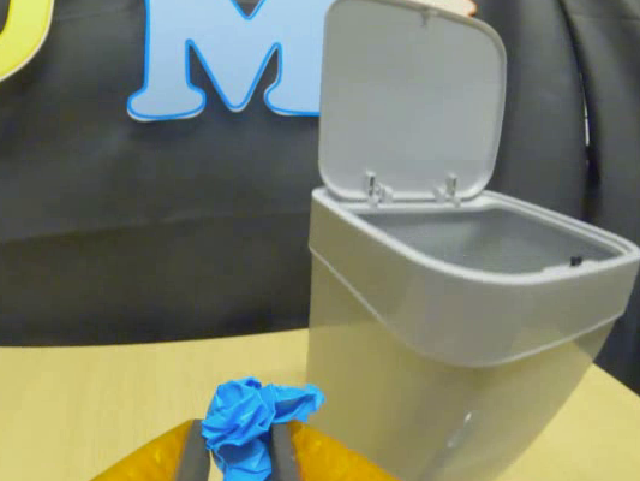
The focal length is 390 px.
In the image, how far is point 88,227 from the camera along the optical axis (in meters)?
0.518

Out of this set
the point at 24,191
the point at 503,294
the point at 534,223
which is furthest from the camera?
the point at 24,191

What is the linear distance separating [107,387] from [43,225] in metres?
0.305

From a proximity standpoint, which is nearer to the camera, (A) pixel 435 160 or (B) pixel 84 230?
(A) pixel 435 160

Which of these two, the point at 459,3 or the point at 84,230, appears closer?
the point at 84,230

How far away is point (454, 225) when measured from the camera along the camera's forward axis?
1.274 feet

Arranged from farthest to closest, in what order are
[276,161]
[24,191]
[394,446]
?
[276,161], [24,191], [394,446]

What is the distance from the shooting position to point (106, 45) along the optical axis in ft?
1.482

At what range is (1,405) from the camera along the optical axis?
325 mm

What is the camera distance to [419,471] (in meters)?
0.213

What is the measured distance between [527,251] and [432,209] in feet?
0.356

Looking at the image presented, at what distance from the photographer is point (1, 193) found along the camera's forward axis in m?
0.438

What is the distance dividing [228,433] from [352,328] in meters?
0.167

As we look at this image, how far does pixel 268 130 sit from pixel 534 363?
54.0 cm

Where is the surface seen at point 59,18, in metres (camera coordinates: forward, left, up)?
(0.399, 0.372, 0.408)

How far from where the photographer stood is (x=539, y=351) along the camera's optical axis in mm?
184

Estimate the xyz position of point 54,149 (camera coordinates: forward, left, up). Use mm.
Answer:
(462, 389, 164)

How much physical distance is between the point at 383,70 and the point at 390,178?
114 mm

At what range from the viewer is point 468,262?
403mm

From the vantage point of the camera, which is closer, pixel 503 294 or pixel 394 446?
pixel 503 294

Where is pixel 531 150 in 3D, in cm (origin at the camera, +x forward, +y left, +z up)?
(77.3, -50.0, 23.2)

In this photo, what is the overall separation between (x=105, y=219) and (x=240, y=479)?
1.751 feet

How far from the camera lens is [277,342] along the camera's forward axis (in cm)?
58.3
